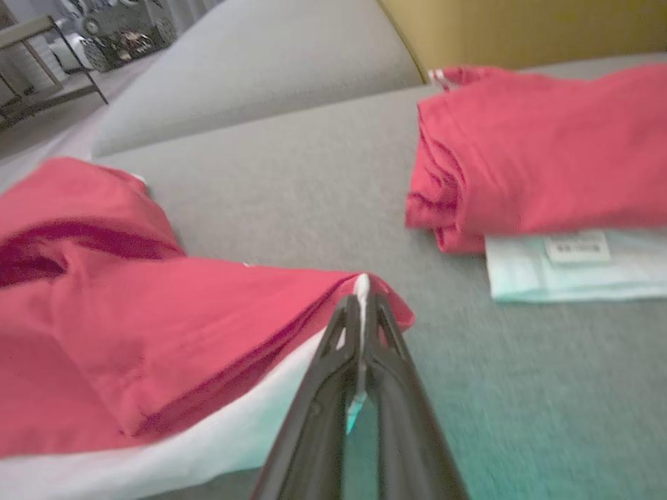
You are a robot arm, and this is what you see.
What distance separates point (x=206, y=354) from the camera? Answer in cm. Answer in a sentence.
Point (x=206, y=354) has a depth from the camera of 11 cm.

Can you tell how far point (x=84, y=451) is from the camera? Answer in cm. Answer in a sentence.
Relative to the camera, point (x=84, y=451) sits at a depth of 11 cm.

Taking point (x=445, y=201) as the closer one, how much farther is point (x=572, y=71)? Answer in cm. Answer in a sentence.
The range offset of point (x=572, y=71) beyond point (x=445, y=201) is 16 cm.

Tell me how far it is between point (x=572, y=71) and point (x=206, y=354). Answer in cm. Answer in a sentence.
The actual distance between point (x=572, y=71) and point (x=206, y=354) is close to 39 cm.

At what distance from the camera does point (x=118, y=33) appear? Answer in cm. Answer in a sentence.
The distance between the lens and point (x=118, y=33) is 275 cm.

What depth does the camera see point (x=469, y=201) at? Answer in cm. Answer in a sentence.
Looking through the camera, point (x=469, y=201) is about 14 cm away.

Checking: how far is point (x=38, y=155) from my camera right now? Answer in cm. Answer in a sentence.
In this image, the depth of point (x=38, y=155) is roughly 171 cm.

